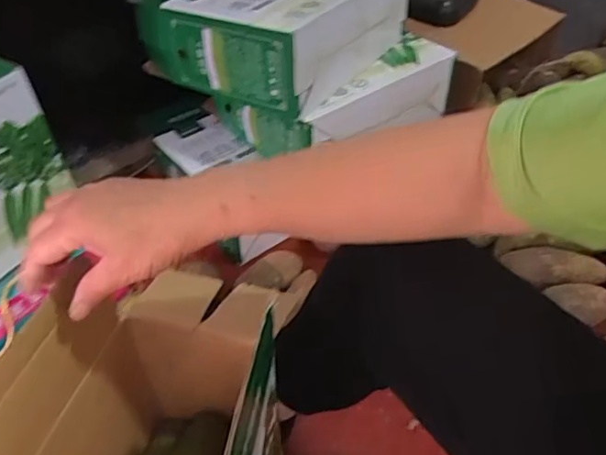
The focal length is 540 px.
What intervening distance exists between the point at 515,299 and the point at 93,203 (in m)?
0.364

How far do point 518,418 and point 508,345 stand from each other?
0.222 ft

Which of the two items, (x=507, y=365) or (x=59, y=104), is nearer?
(x=507, y=365)

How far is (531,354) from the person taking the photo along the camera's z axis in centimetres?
49.6

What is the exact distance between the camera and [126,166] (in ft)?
3.984

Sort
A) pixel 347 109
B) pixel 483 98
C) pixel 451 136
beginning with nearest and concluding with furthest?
pixel 451 136
pixel 347 109
pixel 483 98

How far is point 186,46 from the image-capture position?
33.40 inches

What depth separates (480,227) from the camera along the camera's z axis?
35.6cm

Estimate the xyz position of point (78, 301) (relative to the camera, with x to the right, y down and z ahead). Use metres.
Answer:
(-0.149, 0.049, 0.353)

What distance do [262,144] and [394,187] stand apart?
654 millimetres

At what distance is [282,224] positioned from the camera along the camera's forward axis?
0.342 m

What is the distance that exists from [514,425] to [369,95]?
0.549 meters

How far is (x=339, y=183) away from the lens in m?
0.333

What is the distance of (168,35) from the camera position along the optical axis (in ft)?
2.804

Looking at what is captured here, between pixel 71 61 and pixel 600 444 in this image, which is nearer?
pixel 600 444

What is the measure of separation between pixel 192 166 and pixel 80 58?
0.554m

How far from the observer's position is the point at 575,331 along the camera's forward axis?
48.9 cm

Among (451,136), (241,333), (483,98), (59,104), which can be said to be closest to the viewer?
(451,136)

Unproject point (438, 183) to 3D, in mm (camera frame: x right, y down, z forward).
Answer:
(84, -28, 336)

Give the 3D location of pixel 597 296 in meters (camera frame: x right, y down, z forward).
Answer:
(0.446, 0.104, 0.842)

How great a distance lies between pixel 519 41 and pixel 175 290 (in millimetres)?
1292

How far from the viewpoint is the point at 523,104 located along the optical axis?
32.5 cm
